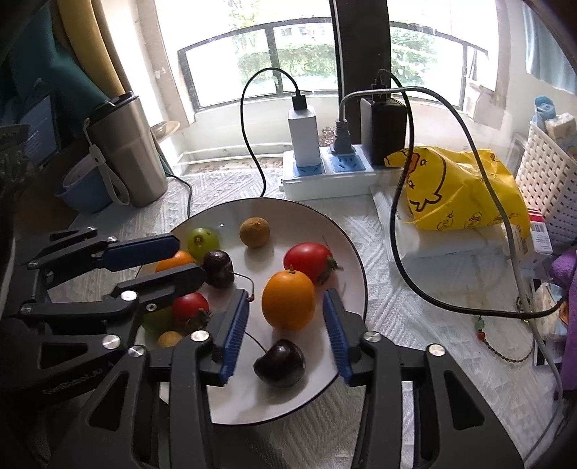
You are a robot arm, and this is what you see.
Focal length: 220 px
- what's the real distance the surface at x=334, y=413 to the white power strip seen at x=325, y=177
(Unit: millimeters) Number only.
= 199
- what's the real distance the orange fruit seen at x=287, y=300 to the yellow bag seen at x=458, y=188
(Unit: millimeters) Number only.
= 138
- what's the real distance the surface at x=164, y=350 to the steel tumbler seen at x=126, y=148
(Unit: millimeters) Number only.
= 260
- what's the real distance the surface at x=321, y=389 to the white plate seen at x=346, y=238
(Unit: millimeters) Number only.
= 97
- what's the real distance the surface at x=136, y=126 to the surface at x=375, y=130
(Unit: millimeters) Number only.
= 278
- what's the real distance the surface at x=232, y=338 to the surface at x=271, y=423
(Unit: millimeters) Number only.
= 75
